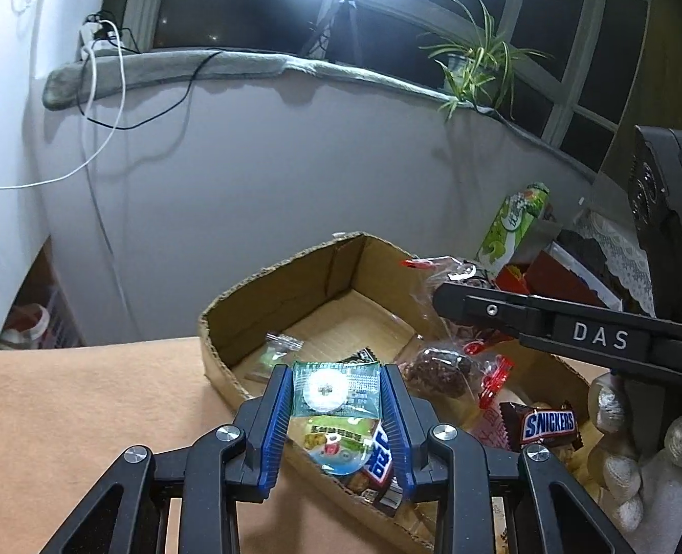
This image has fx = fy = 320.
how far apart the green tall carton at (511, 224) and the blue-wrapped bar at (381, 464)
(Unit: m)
0.815 m
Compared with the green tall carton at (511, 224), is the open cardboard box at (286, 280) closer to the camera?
yep
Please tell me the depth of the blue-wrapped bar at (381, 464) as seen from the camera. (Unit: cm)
15.2 cm
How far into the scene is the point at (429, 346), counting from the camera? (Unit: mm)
213 mm
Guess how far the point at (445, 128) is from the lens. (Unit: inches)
23.4 in
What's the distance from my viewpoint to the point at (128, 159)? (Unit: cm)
42.6 cm
